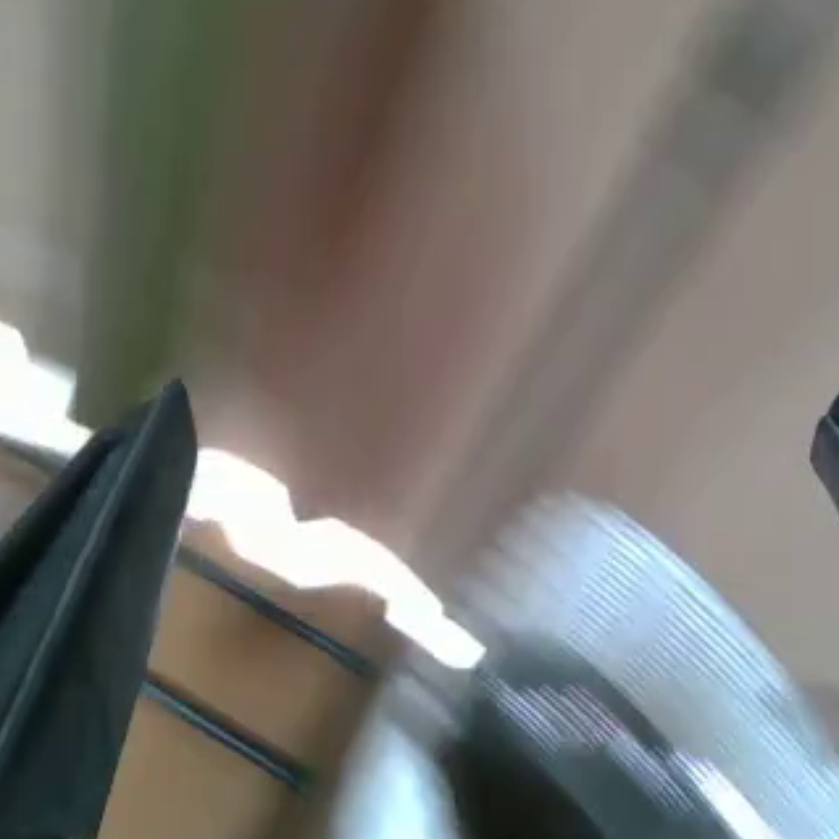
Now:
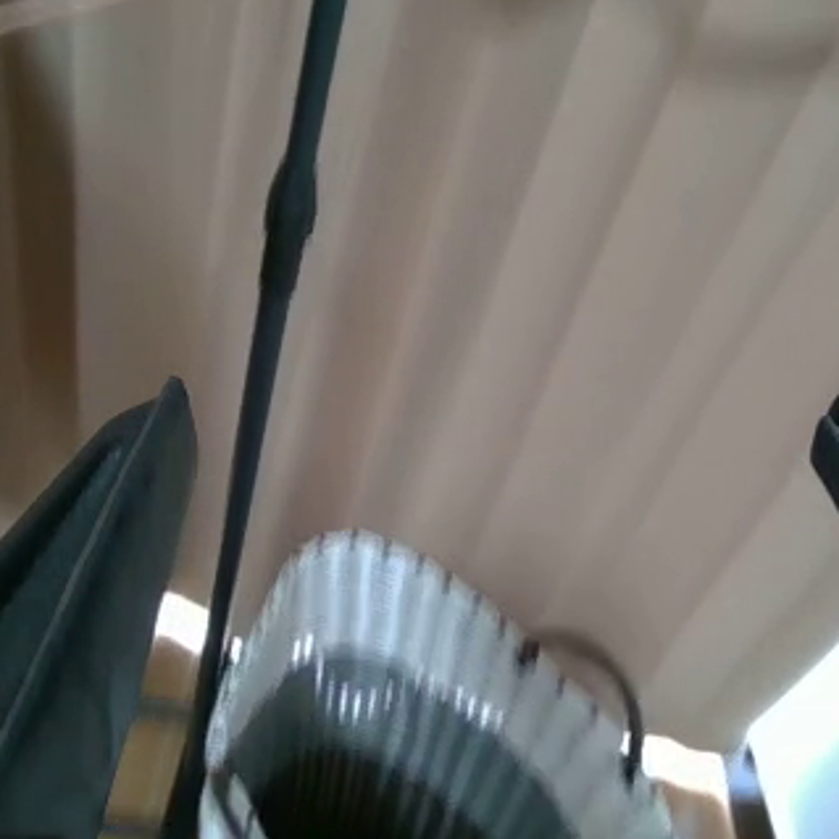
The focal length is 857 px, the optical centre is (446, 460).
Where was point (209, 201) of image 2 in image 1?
[605, 95]
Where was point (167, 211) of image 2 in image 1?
[552, 96]
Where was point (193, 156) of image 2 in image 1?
[609, 35]
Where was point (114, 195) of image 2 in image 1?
[502, 64]
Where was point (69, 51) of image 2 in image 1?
out of view
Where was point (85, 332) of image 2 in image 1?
[409, 218]
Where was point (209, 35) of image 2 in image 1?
out of view
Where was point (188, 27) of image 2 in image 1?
out of view
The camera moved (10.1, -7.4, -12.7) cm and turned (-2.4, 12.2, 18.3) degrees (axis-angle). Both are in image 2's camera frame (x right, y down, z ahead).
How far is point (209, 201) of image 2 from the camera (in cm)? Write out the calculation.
Same point in image 1: (605, 95)
Lens distortion: small
Without the rotation = (605, 95) rotated by (2.4, -12.2, -18.3) degrees = (295, 50)
Disparity in y = 50 − 201 = -151 px
Pixels from centre = 50 − 460 = -410 px
Depth = (focal length × move down − pixels from centre × move ahead) / disparity = (857 × (-7.4) − (-410) × (-12.7)) / (-151) = (-6341.8 − 5207) / (-151) = -11548.8 / (-151) = 76.5 cm
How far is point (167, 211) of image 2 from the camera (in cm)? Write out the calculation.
Same point in image 1: (552, 96)
Lens distortion: small
Without the rotation = (552, 96) rotated by (2.4, -12.2, -18.3) degrees = (243, 63)
Disparity in y = 63 − 211 = -148 px
Pixels from centre = 63 − 460 = -397 px
Depth = (focal length × move down − pixels from centre × move ahead) / disparity = (857 × (-7.4) − (-397) × (-12.7)) / (-148) = (-6341.8 − 5041.9) / (-148) = -11383.7 / (-148) = 76.9 cm
